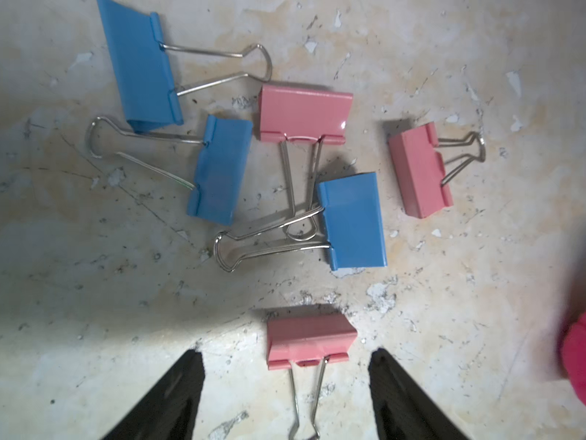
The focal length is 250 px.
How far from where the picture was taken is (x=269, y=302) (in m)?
0.15

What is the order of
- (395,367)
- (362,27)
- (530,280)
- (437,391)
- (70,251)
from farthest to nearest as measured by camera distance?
(530,280)
(437,391)
(362,27)
(70,251)
(395,367)

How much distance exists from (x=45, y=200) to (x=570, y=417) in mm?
412

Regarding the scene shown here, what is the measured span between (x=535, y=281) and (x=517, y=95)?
0.456 feet

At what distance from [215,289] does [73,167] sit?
0.09 m

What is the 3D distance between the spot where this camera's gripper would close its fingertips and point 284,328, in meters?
0.05

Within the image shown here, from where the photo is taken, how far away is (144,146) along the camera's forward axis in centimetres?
13.0

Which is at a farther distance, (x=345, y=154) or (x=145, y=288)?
(x=345, y=154)

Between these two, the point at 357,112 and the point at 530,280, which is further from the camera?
the point at 530,280

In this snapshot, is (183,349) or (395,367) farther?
(183,349)

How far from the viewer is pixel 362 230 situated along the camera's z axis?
14.0 centimetres

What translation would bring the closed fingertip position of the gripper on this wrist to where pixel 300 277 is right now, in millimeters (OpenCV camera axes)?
(5, -17, 58)

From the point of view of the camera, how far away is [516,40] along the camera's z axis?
0.619ft

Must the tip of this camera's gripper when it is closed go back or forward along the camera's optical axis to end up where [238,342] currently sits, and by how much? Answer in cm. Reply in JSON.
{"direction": "forward", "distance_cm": 5.0}

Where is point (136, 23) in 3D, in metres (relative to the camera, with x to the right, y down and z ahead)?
(-0.075, -0.088, 0.117)

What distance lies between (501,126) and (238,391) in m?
0.25

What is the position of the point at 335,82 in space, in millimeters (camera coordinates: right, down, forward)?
(27, -81, 155)

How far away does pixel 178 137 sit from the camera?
0.439 ft

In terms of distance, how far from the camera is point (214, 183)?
0.420 feet

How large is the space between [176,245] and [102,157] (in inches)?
2.18

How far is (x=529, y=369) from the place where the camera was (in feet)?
0.66

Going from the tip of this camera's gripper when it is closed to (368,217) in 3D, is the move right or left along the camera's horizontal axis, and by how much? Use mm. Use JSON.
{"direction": "right", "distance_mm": 43}

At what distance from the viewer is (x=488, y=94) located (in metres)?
0.18

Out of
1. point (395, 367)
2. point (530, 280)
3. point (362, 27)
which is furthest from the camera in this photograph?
point (530, 280)

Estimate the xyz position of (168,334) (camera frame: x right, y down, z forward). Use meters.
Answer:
(-0.069, 0.060, 0.135)

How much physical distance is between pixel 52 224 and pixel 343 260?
6.03 inches

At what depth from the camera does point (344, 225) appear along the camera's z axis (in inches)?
5.61
